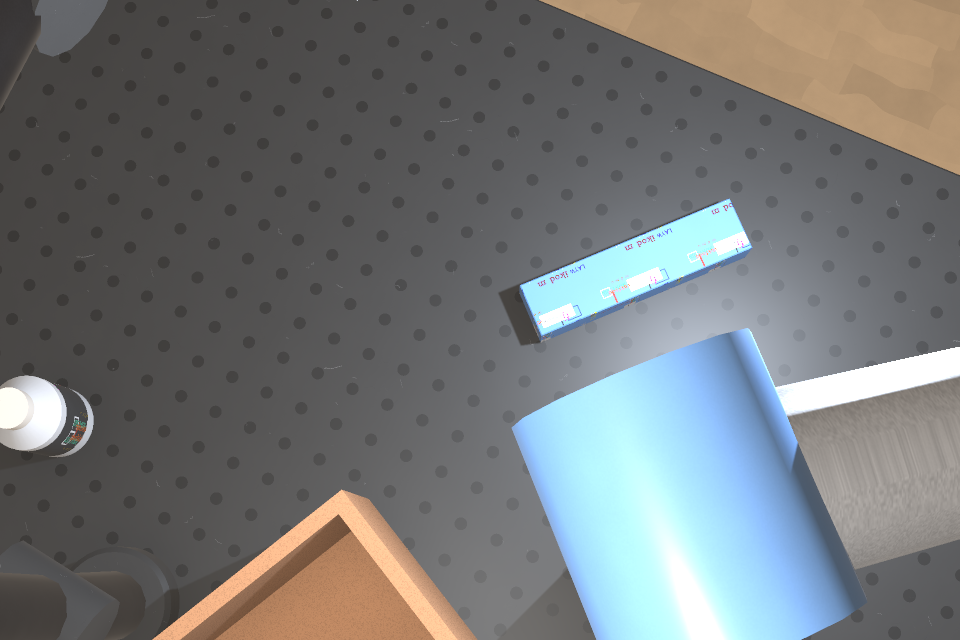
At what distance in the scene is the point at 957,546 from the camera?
1.085m

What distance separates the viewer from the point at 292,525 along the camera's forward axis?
1102 millimetres

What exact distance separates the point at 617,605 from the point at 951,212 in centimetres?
75.8

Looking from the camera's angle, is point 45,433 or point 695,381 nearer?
point 695,381

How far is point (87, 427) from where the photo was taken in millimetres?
1106

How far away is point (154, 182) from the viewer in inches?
45.33

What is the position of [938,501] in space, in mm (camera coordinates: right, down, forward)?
(167, 66, 508)

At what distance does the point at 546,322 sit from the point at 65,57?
1.525 ft

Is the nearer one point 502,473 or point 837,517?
point 837,517

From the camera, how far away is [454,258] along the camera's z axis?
1134 mm

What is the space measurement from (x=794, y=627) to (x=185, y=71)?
85.1 cm

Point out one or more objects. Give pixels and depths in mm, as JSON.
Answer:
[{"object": "bottle", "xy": [43, 417], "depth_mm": 1029}]

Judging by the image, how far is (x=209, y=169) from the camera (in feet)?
3.779

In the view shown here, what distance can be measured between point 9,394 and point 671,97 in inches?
22.40

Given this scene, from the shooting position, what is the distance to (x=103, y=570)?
106.6cm

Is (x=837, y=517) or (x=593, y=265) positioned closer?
(x=837, y=517)

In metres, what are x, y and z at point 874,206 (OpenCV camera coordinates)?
(0.319, -0.092, 1.131)

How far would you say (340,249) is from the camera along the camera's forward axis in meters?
1.138
